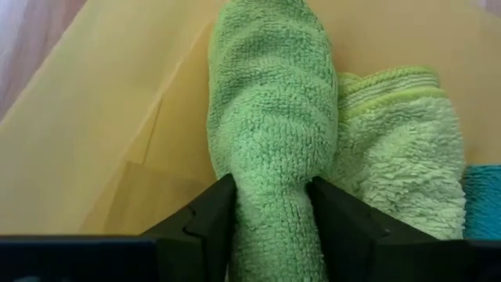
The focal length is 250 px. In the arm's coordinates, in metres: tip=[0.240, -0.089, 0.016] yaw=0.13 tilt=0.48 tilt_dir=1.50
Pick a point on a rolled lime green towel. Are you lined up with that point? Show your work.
Rolled lime green towel: pixel (269, 117)
Where the gripper would land: (276, 187)
Offset right in the image ≈ -0.006 m
Offset up in the image ≈ 0.027 m
Image right, in the arm's axes = (cos(yaw), sin(yaw)) = (cos(0.13), sin(0.13)) = (0.992, 0.130)
Image up, in the arm's axes = (-sin(yaw), cos(yaw)) = (-0.130, 0.992)
Move = offset right · image right + offset up · image up = -0.006 · (0.992, 0.130) + 0.027 · (-0.130, 0.992) = (-0.009, 0.026) m
Target = tip + move = (0.240, -0.089) + (-0.009, 0.026) = (0.231, -0.063) m
Length of the move = √((-0.009)² + 0.026²) = 0.028 m
Lined up (within 0.02 m)? 0.028 ≥ 0.02, so no
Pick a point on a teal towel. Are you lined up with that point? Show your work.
Teal towel: pixel (484, 204)
Where the gripper would land: (276, 187)
Offset right in the image ≈ 0.114 m
Offset up in the image ≈ -0.011 m
Image right, in the arm's axes = (cos(yaw), sin(yaw)) = (cos(0.13), sin(0.13)) = (0.992, 0.130)
Image up, in the arm's axes = (-sin(yaw), cos(yaw)) = (-0.130, 0.992)
Move = offset right · image right + offset up · image up = 0.114 · (0.992, 0.130) + (-0.011) · (-0.130, 0.992) = (0.115, 0.004) m
Target = tip + move = (0.240, -0.089) + (0.115, 0.004) = (0.355, -0.085) m
Length of the move = √(0.115² + 0.004²) = 0.115 m
Lined up (within 0.02 m)? 0.115 ≥ 0.02, so no
